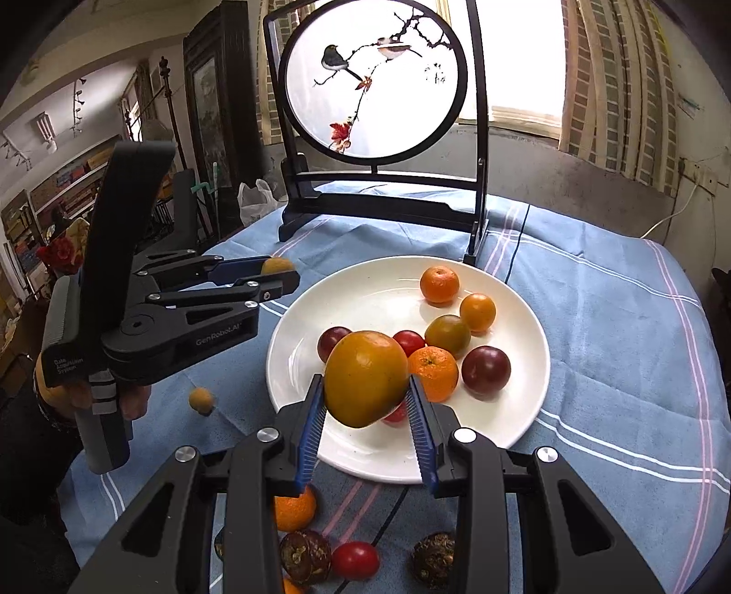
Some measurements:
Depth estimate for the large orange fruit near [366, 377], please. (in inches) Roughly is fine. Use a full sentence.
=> Relative to the camera, the large orange fruit near [366, 377] sits at a depth of 4 in.
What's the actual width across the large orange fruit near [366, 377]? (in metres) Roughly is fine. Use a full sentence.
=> Measured across, the large orange fruit near [366, 377] comes to 0.03 m.
